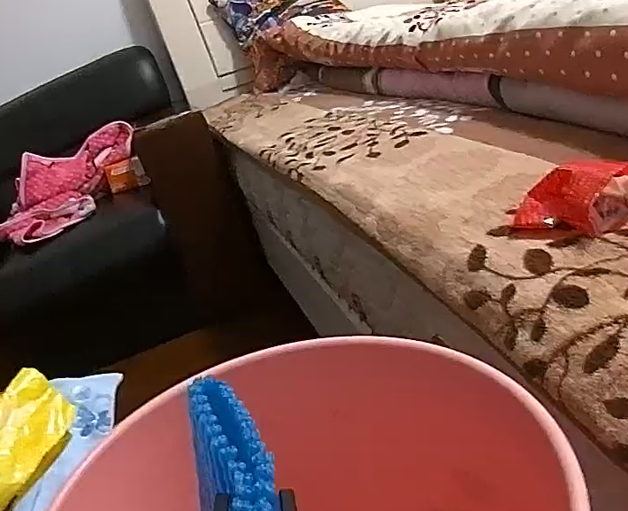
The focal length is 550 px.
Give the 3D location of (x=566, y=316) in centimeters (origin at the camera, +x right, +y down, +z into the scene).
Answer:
(14.6, 2.9, 28.9)

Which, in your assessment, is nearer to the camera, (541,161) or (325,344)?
(325,344)

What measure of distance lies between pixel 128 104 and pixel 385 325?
4.490 feet

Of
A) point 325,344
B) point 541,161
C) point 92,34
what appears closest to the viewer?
point 325,344

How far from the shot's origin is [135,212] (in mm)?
1323

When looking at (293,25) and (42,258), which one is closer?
(42,258)

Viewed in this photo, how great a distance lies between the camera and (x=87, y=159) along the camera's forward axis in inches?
59.62

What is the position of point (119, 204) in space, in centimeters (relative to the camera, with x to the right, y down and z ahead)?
(-51.9, -15.3, 141.6)

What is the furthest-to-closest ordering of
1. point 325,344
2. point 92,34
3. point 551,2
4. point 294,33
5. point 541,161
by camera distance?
point 92,34 → point 294,33 → point 551,2 → point 541,161 → point 325,344

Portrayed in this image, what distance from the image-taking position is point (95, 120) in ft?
5.32

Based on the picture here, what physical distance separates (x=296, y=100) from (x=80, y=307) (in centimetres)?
72.2

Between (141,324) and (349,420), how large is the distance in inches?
45.69

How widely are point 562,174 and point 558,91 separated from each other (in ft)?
0.82

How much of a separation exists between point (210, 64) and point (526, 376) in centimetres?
168.7

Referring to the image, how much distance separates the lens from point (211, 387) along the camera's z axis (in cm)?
13.9

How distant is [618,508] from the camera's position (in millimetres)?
235

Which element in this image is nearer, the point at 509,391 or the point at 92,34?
the point at 509,391

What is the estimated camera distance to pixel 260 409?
10.94 inches

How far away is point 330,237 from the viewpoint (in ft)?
2.38

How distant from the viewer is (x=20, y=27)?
1639 millimetres

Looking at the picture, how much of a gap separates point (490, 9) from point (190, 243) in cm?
92.3

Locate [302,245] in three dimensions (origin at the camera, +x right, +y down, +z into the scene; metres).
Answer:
(-0.019, -0.016, 0.895)

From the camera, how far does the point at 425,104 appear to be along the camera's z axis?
32.45 inches
